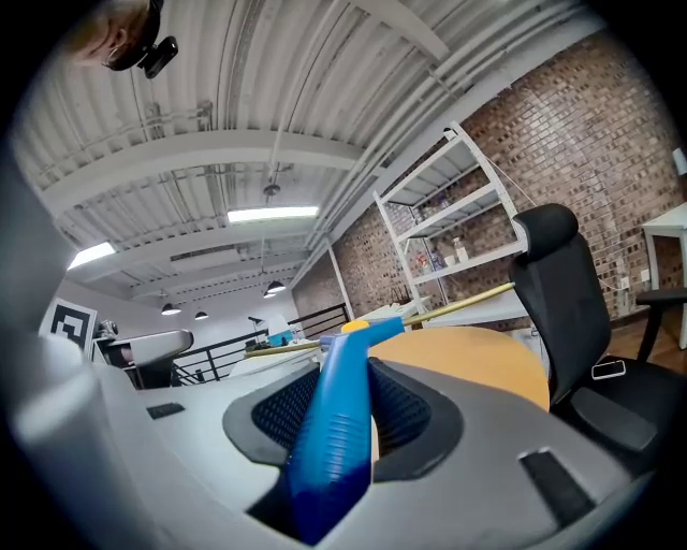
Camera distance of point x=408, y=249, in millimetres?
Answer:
2201 mm
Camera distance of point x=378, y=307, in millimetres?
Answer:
3058 mm
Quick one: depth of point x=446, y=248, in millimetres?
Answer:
1723 mm
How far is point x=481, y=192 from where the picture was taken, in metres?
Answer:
0.815 m
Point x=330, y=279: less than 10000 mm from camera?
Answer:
yes
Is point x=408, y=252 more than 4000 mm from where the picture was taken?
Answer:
no
